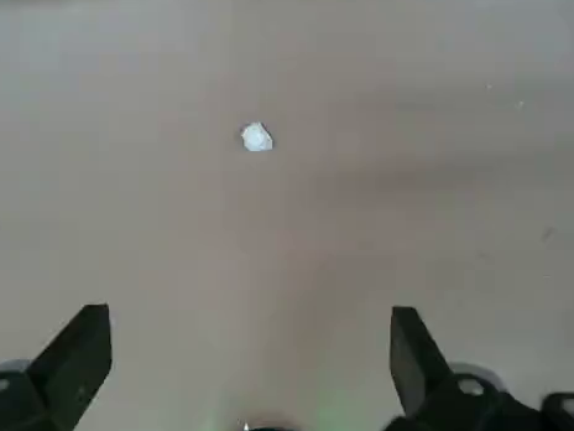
What is the distance that the fingertips are from the small white scrap seen at (256, 138)? I need it in m. Digits only. 0.414
